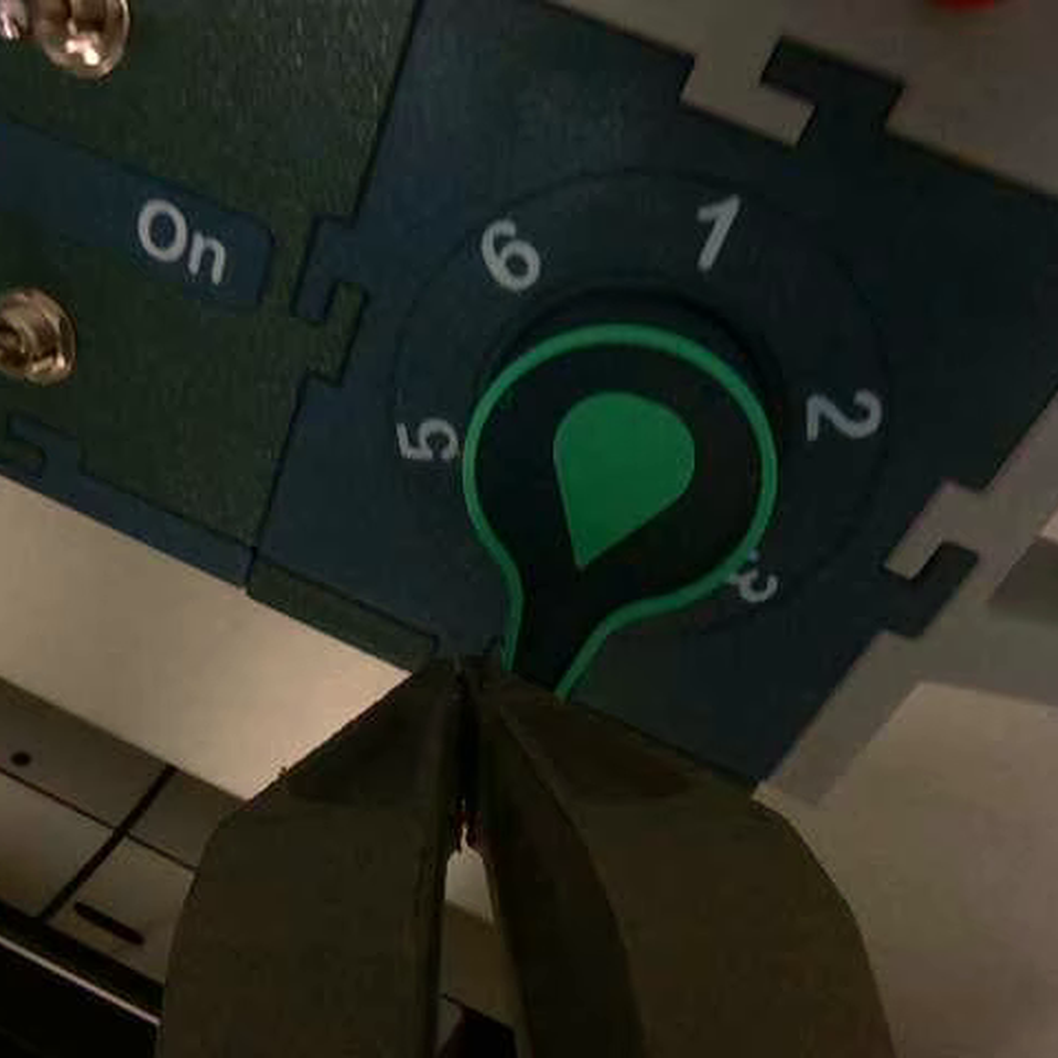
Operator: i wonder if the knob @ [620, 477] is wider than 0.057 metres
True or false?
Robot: false
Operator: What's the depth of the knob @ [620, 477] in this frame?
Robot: approximately 12 centimetres
